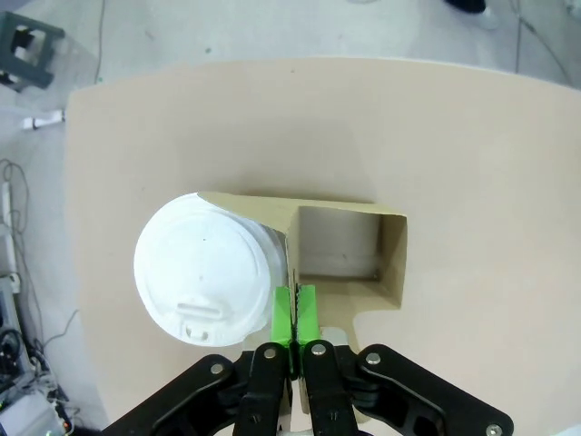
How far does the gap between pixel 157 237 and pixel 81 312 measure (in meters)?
0.29

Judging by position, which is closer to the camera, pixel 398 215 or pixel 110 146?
pixel 398 215

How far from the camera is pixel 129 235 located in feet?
1.26

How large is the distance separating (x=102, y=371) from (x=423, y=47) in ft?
4.97

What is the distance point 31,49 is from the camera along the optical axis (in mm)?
1288

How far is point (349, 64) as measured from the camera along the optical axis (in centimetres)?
34.4

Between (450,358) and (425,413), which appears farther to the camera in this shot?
(450,358)

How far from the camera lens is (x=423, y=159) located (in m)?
0.35

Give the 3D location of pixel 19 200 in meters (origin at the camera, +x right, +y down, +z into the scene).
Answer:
(-1.531, -0.128, 1.405)

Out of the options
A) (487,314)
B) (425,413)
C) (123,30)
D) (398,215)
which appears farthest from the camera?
(123,30)

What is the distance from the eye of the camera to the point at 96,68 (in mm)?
1309

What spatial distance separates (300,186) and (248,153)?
0.229 ft

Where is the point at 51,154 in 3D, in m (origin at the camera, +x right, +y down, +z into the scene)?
(-1.239, -0.353, 1.363)

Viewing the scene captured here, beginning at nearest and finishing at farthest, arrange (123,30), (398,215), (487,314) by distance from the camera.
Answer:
(398,215) → (487,314) → (123,30)

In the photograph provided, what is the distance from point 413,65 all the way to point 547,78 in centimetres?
144.8

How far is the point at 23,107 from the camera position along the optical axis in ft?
4.50

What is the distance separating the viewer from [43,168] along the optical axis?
137.4 centimetres

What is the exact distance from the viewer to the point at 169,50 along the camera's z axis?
4.184 feet

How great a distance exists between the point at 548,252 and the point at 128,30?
1.77 m

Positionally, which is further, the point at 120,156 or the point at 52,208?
the point at 52,208

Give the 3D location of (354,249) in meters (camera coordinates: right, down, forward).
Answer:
(0.072, 0.030, 0.365)

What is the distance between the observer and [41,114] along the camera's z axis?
131.8cm

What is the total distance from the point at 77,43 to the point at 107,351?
1.69 meters
